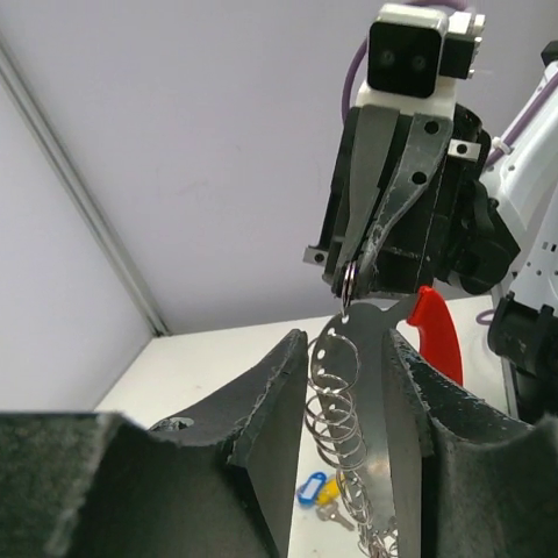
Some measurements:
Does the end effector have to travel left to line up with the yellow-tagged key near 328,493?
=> yes
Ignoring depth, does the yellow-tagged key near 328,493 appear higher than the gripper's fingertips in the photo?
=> no
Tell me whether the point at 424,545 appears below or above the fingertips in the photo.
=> below
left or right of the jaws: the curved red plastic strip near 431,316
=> right
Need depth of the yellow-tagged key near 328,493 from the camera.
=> 52.7 centimeters
